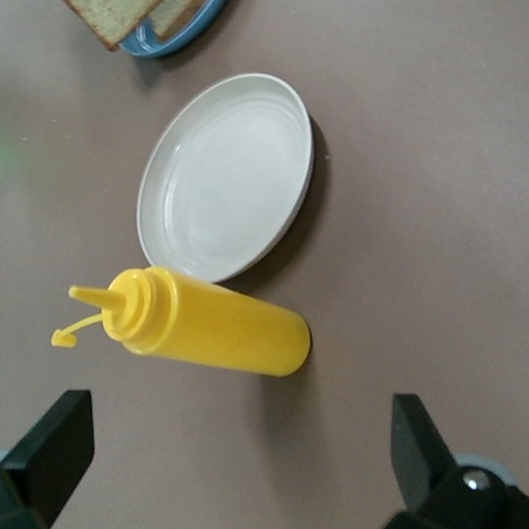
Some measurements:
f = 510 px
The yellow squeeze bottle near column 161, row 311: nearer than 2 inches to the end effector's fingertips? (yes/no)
no
